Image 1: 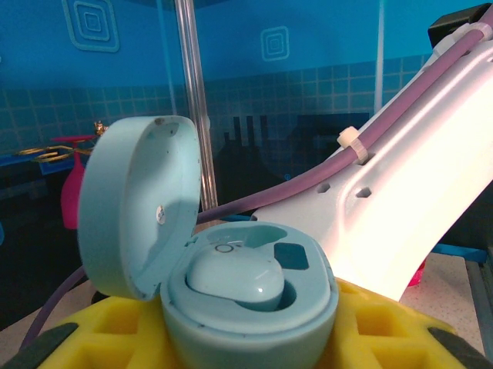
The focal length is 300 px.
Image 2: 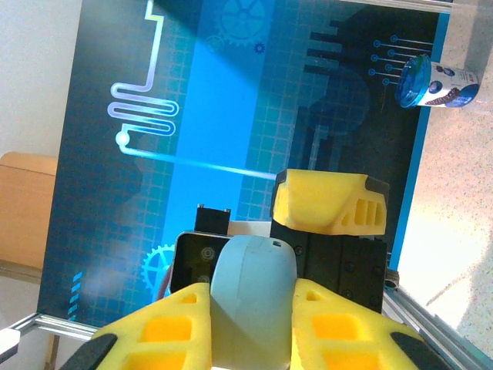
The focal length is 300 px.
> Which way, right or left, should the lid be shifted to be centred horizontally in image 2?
left
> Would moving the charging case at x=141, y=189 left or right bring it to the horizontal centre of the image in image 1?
right
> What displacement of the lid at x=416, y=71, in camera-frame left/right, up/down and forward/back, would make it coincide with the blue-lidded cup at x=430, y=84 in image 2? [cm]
right by 0.9, down by 3.2, back by 2.4
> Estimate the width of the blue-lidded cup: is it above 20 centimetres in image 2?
No.
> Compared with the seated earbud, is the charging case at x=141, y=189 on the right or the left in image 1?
left
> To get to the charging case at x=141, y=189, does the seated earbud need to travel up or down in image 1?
up
